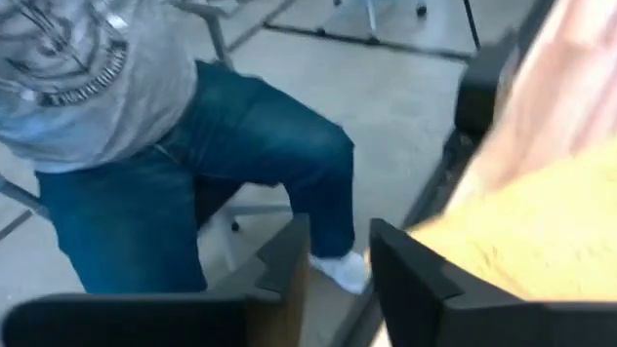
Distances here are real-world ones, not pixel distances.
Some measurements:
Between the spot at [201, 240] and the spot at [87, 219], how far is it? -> That's roughly 2.3 feet.
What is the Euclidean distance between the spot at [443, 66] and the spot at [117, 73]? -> I get 4.9 feet.
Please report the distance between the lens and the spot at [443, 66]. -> Maybe 5.1 feet.
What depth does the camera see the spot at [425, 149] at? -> Estimated at 4.2 feet.
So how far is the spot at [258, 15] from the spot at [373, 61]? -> I get 3.8 feet.
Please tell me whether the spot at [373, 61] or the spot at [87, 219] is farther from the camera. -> The spot at [373, 61] is further away.
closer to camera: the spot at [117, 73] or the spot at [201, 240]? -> That would be the spot at [117, 73].
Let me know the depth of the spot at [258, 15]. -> I'd estimate 7.8 feet.
